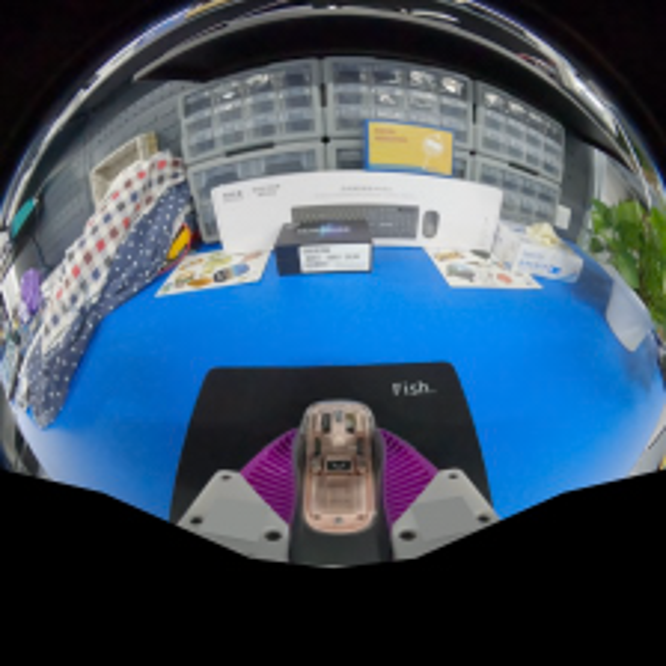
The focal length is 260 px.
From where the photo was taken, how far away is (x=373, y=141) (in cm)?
32.6

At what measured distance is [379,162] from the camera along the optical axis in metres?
0.351

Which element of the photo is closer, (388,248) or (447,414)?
(447,414)

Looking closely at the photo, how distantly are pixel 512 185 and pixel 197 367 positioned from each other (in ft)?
2.216

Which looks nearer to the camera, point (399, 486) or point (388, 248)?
point (399, 486)

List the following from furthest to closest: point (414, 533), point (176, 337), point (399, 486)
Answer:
1. point (176, 337)
2. point (399, 486)
3. point (414, 533)

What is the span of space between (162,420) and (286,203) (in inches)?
14.93

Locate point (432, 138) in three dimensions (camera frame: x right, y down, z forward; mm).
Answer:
(162, -318, 312)

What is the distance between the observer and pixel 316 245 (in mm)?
366

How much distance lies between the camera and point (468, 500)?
71mm

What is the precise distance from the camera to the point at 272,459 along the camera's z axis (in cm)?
11.2

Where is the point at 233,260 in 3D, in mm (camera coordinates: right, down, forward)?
(-189, -136, 453)

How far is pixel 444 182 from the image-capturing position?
1.203ft

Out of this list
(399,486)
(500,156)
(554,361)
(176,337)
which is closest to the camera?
(399,486)

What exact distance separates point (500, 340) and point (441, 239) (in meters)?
0.252

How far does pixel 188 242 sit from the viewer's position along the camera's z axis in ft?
1.603

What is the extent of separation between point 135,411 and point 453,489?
309mm

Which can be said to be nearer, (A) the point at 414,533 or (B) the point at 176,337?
(A) the point at 414,533

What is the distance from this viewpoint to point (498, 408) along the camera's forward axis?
20.9 centimetres

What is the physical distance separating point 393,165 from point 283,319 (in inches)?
12.03

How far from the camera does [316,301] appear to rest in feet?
1.135

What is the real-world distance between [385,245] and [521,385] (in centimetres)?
33.9

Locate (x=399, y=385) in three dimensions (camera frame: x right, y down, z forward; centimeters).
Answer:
(6.3, 5.0, 24.0)
